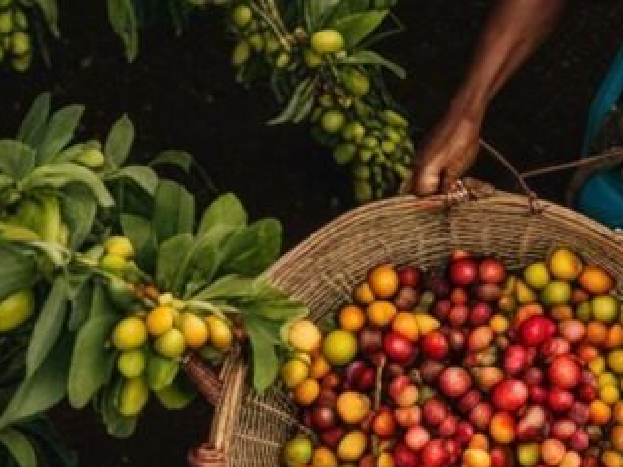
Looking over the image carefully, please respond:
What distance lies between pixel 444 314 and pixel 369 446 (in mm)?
415

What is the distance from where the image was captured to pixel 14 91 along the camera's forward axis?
4439 mm

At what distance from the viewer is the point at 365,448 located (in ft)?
11.7

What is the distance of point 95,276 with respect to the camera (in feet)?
8.25

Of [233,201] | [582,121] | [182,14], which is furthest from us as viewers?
[582,121]

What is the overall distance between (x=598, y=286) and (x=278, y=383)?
0.91 m

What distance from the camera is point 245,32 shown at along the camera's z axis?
10.4ft

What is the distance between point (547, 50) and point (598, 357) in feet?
4.04

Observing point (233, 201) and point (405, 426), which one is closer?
point (233, 201)

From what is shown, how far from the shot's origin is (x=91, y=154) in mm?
2742

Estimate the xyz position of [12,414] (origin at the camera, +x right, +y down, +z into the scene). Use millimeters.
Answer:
(-546, 338, 2543)

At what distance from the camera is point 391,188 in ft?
12.4

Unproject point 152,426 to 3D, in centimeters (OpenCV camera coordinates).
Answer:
(-49, 61, 428)

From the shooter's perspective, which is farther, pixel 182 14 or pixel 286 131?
pixel 286 131

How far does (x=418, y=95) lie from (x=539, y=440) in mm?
1377

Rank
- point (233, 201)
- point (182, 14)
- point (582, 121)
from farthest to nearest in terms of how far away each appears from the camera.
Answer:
1. point (582, 121)
2. point (182, 14)
3. point (233, 201)

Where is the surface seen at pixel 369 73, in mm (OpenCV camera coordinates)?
(153, -406, 3412)

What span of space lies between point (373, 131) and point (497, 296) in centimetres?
58

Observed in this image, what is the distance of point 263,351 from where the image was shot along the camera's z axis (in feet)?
8.93

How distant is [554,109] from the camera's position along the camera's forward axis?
4363 mm

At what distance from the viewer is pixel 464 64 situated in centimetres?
439

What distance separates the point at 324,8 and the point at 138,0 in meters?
0.59

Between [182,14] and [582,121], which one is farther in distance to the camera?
[582,121]
